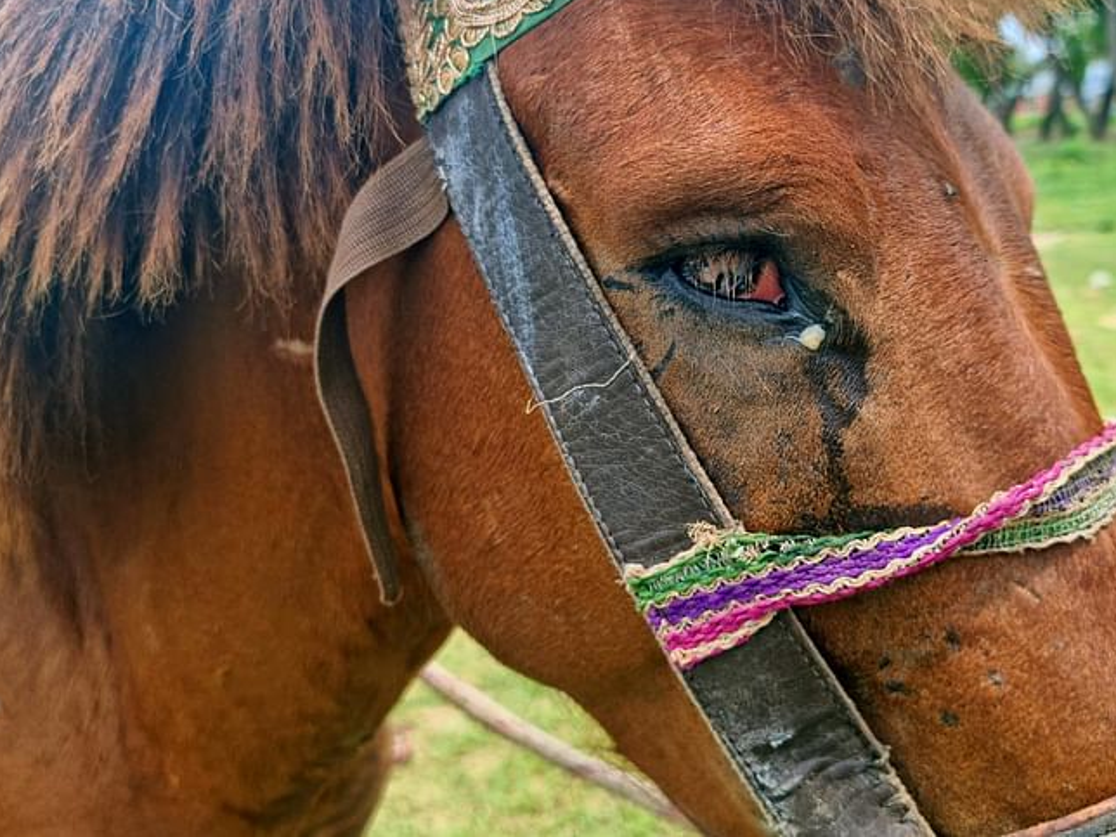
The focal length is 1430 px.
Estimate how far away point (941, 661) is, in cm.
45.4
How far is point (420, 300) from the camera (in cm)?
52.0
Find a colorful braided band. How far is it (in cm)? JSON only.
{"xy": [865, 562], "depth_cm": 45.0}
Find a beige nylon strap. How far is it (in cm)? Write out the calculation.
Pixel: (335, 375)
Edge pixels: (383, 600), (404, 149)
Apparent size = √((404 − 383)² + (600 − 149)²) = 451 px
True size ≈ 16.2 cm
Distance from the camera = focal length × true size / apparent size = 1430 × 16.2 / 451 = 51.4 cm
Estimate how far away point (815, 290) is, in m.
0.46
